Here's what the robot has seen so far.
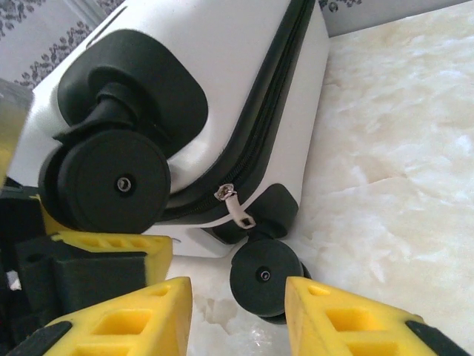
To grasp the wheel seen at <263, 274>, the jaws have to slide right.
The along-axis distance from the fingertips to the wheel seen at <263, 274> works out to 9.3 centimetres.
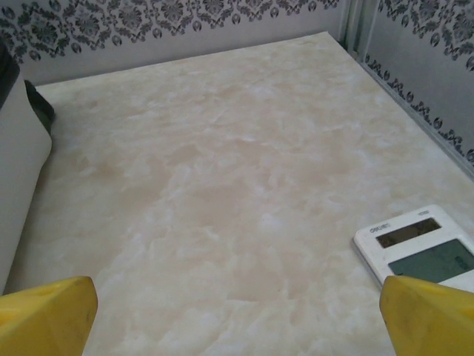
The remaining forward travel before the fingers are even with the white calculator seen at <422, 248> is 9.8 centimetres.
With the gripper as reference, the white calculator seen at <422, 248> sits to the right.
